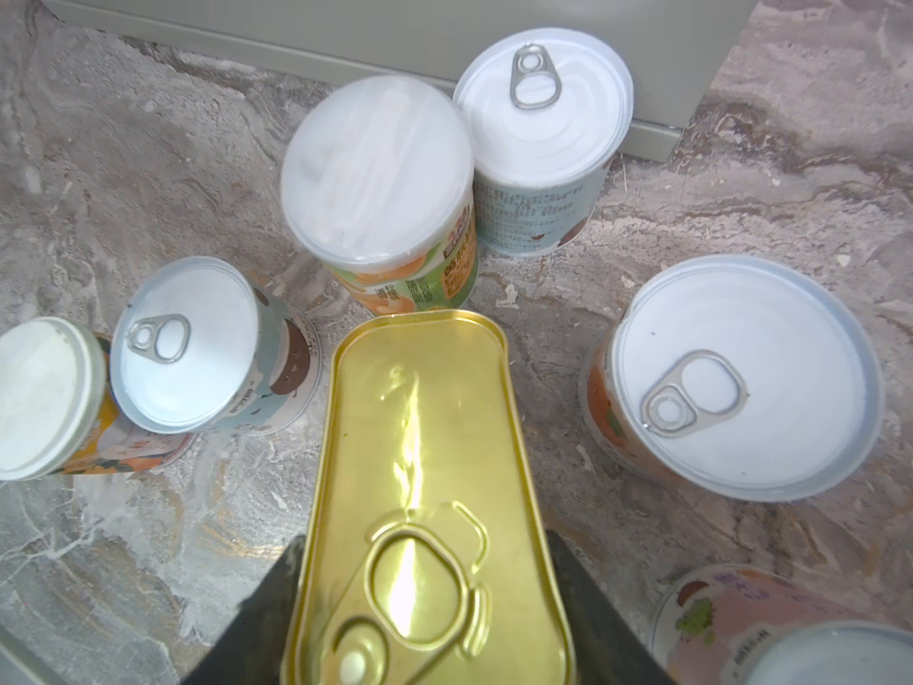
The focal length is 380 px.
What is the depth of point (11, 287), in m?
0.29
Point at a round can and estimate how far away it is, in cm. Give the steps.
Pixel: (745, 379)
Opposite edges: (709, 491), (769, 261)
Span in pixels = √((769 - 709)² + (491 - 261)²) = 238 px
Physical span ≈ 7.5 cm
Distance = focal length · physical span / span in pixels = 380 · 7.5 / 238 = 12.0 cm
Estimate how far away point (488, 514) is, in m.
0.09
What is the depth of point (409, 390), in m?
0.11
